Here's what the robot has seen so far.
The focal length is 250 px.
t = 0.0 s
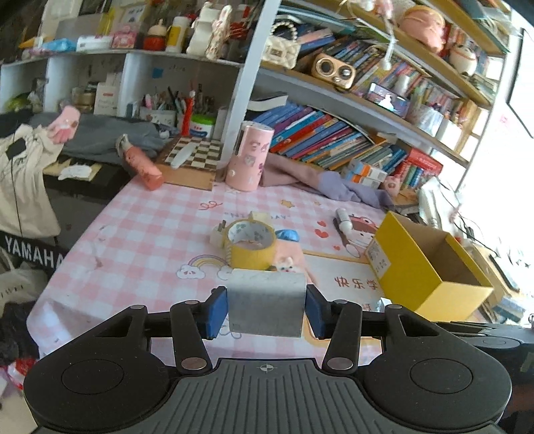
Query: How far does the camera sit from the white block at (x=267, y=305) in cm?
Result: 13.4
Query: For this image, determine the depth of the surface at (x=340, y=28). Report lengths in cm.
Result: 53.1
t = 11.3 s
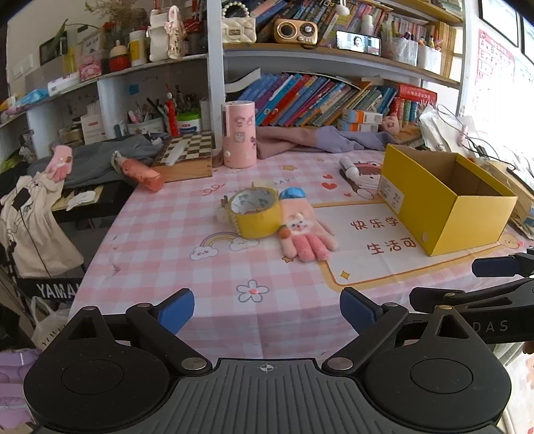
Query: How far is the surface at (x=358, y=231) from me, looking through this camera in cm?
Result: 39.6
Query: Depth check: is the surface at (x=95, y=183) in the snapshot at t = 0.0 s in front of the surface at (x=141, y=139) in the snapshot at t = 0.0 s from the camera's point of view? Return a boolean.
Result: true
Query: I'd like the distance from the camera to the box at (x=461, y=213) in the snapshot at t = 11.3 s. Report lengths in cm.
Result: 29.3
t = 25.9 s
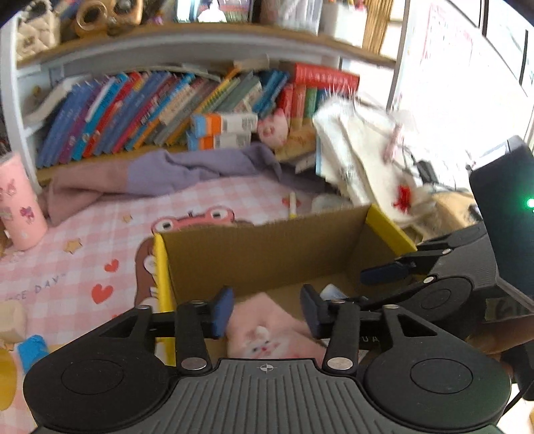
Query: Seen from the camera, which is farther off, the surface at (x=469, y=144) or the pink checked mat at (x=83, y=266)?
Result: surface at (x=469, y=144)
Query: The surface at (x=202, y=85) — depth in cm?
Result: 47.3
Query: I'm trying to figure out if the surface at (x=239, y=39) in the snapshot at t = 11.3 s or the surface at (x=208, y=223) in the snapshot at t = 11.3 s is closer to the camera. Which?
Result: surface at (x=208, y=223) in the snapshot at t = 11.3 s
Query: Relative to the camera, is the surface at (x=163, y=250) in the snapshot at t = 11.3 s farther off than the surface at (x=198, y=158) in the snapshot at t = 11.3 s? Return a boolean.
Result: false
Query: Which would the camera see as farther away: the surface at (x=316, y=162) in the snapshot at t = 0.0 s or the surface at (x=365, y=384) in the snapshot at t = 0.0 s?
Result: surface at (x=316, y=162) in the snapshot at t = 0.0 s
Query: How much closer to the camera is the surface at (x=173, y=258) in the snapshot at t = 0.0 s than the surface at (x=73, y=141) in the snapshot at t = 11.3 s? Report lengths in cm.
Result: 38.2
